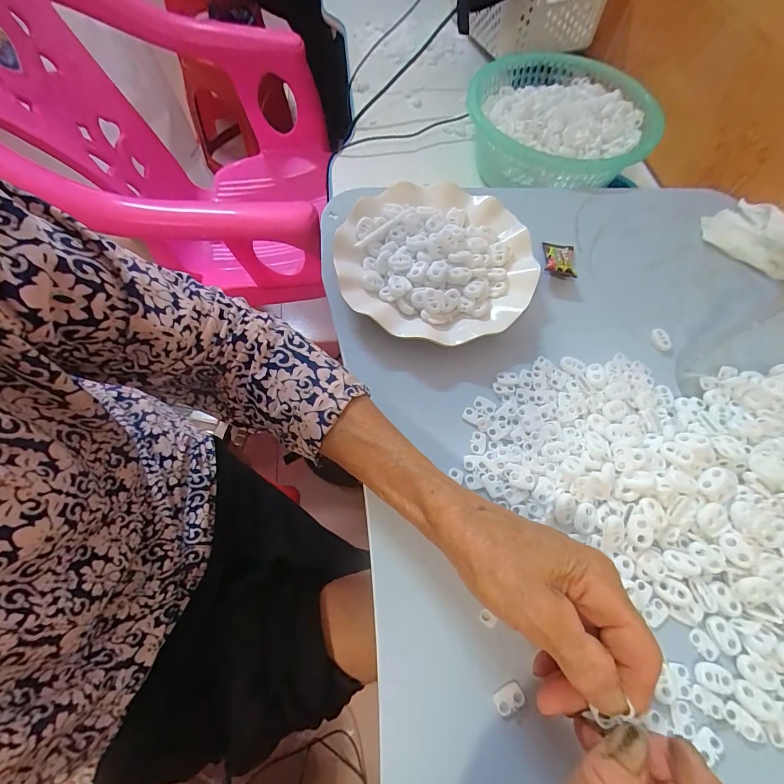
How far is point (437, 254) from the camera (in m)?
0.339
